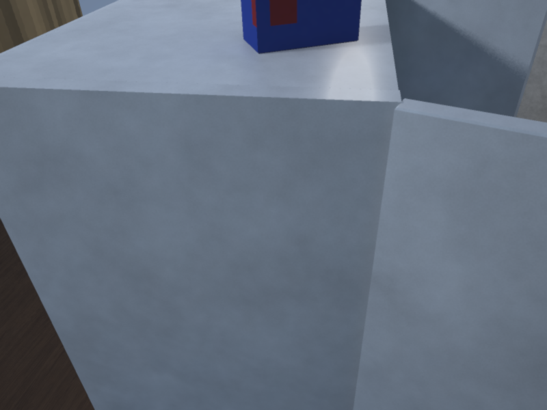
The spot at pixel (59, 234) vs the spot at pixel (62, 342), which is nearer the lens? The spot at pixel (59, 234) is closer.
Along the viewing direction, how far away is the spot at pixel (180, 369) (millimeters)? 380 mm.
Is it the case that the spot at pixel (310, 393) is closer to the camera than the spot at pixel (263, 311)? No.
